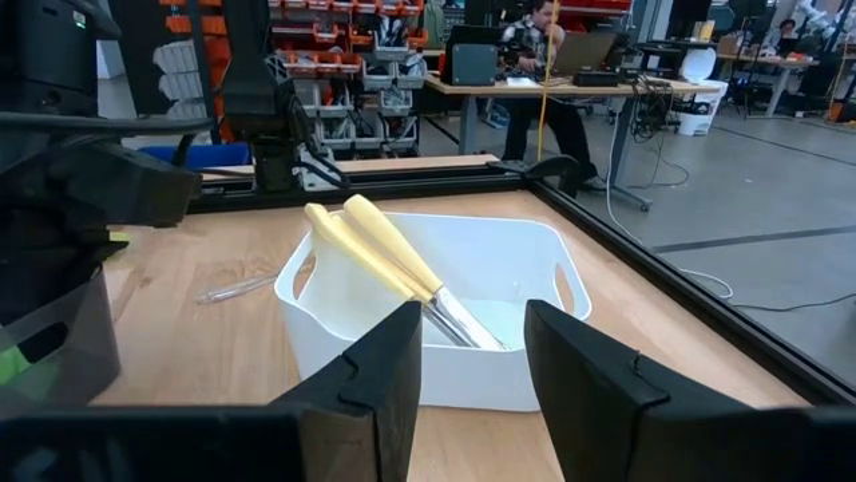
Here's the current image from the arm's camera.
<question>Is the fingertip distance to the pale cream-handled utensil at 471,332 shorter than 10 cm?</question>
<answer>No</answer>
